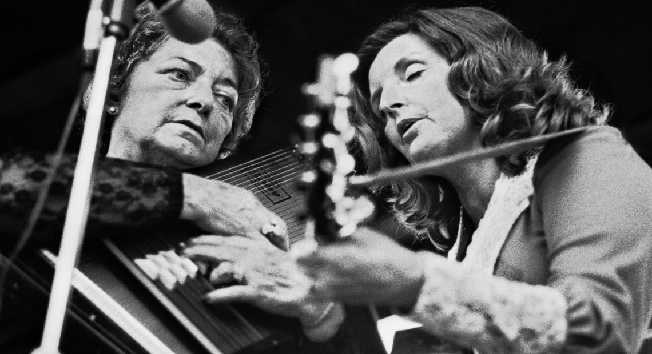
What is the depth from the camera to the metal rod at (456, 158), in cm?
181.5
